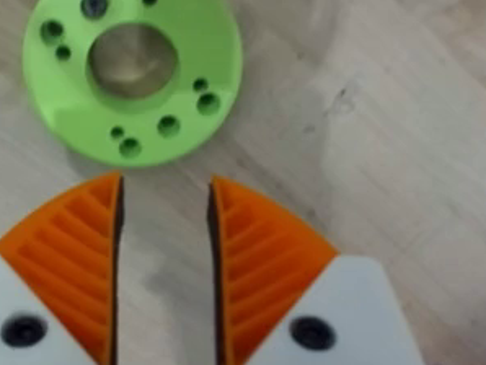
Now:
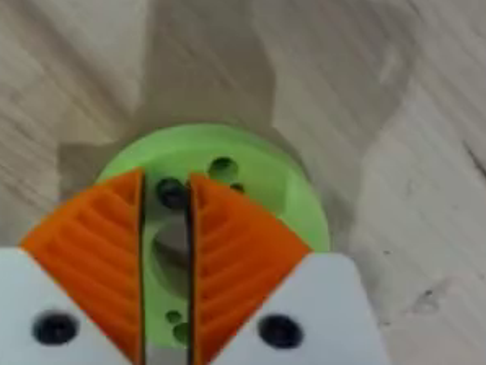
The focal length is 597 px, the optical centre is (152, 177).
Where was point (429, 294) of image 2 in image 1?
[344, 93]
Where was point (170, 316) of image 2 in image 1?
[114, 134]
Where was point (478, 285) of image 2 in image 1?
[387, 77]
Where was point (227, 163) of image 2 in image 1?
out of view
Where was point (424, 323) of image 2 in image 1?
[347, 122]
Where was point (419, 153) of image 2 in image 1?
out of view
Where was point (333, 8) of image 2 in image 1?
out of view
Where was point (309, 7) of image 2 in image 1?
out of view
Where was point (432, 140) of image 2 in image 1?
out of view
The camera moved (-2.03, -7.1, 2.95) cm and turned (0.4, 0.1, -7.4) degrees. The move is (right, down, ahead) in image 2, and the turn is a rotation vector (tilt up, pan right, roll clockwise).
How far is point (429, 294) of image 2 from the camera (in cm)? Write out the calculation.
Match in image 1: (344, 93)
Lens distortion: small
With the camera's turn undone = (344, 93) rotated by (-0.4, -0.1, 7.4) degrees = (352, 123)
Disparity in y = 123 - 294 = -171 px
Pixels from centre = 123 - 177 = -54 px
Depth = (focal length * move down - pixels from centre * move ahead) / disparity = (597 * (-7.1) - (-54) * 2.95) / (-171) = (-4238.7 - (-159.3)) / (-171) = -4079.4 / (-171) = 23.9 cm
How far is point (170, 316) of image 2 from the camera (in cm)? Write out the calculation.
Match in image 1: (114, 134)
Lens distortion: small
With the camera's turn undone = (114, 134) rotated by (-0.4, -0.1, 7.4) degrees = (119, 134)
Disparity in y = 134 - 316 = -182 px
Pixels from centre = 134 - 177 = -43 px
Depth = (focal length * move down - pixels from centre * move ahead) / disparity = (597 * (-7.1) - (-43) * 2.95) / (-182) = (-4238.7 - (-126.85)) / (-182) = -4111.85 / (-182) = 22.6 cm
